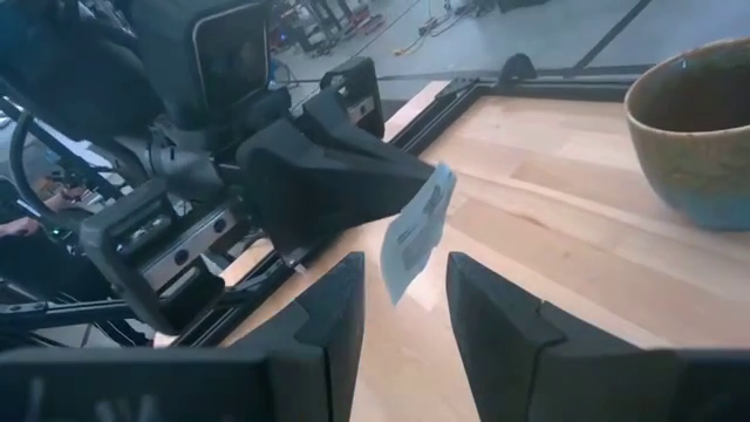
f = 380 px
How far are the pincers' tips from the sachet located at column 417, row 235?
40 millimetres
